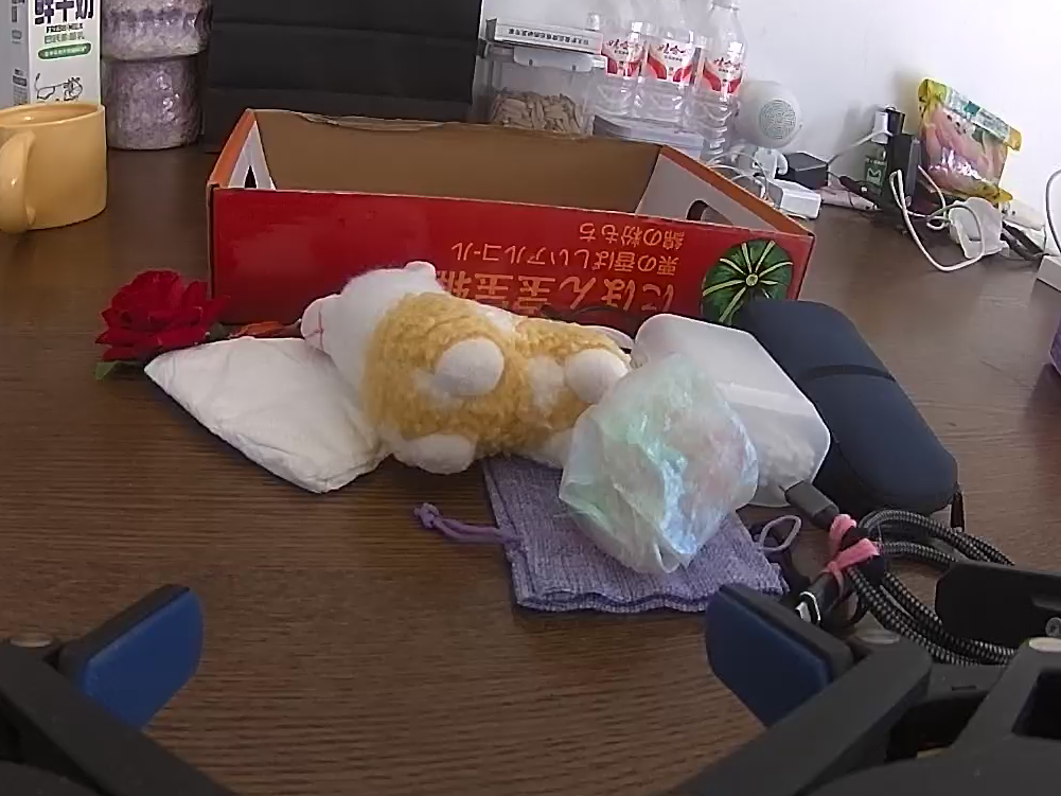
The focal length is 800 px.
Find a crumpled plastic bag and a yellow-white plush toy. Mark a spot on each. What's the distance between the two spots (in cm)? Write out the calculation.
Crumpled plastic bag: at (662, 463), depth ≈ 22.6 cm
Yellow-white plush toy: at (461, 368), depth ≈ 25.7 cm
Difference in the image plane ≈ 6.5 cm
Depth difference = 25.7 − 22.6 = 3.1 cm
Total distance = √(difference in the image plane² + depth difference²) = √(6.5² + 3.1²) = 7.2 cm
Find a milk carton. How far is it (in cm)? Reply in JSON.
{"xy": [55, 7], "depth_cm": 57.0}
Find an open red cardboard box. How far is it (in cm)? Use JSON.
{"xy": [461, 251], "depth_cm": 38.1}
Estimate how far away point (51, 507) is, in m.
0.249
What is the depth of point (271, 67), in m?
0.687
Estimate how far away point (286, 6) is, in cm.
66.1
